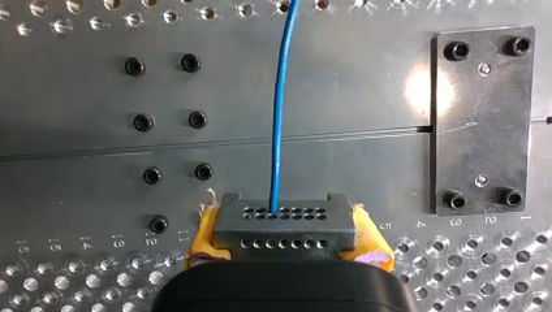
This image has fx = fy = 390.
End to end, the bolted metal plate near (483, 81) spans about 9.9cm.
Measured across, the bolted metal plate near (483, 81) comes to 5.0cm.
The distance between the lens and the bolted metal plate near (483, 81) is 20.7cm.
